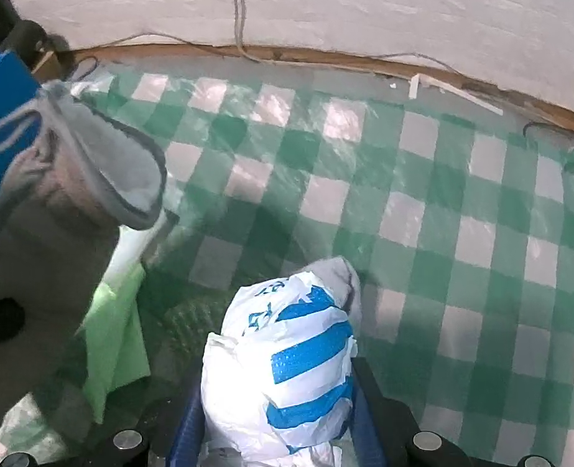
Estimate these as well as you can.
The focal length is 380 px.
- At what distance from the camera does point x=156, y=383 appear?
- The distance from the camera to point x=156, y=383 is 22.6cm.
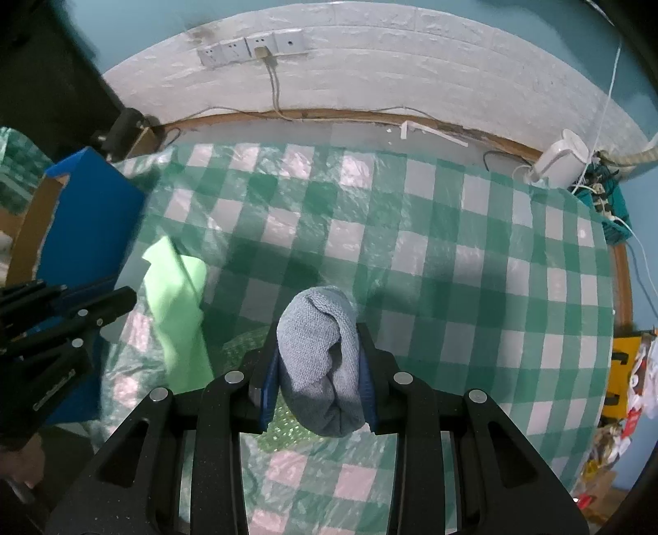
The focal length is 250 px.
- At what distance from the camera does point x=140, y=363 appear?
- The distance from the camera to point x=140, y=363 is 19.2cm.
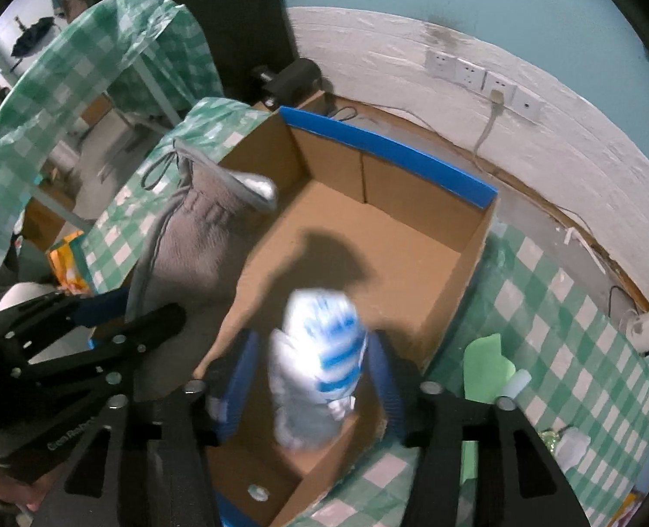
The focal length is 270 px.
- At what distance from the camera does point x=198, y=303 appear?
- The distance from the camera to point x=198, y=303 is 14.2cm.
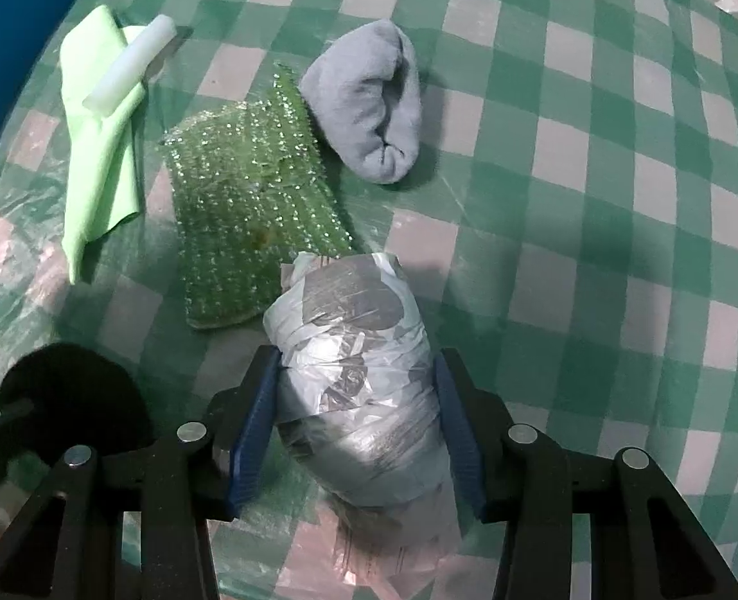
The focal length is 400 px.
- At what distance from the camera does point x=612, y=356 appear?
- The distance from the camera to point x=612, y=356 is 15.7cm.
